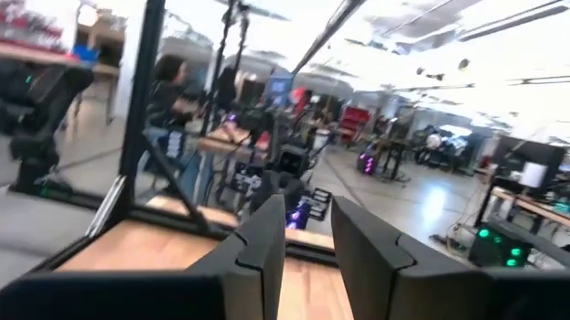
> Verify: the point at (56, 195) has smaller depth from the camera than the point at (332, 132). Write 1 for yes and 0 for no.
1
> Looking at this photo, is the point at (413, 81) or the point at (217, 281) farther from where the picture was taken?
the point at (413, 81)
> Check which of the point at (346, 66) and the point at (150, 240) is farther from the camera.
the point at (346, 66)
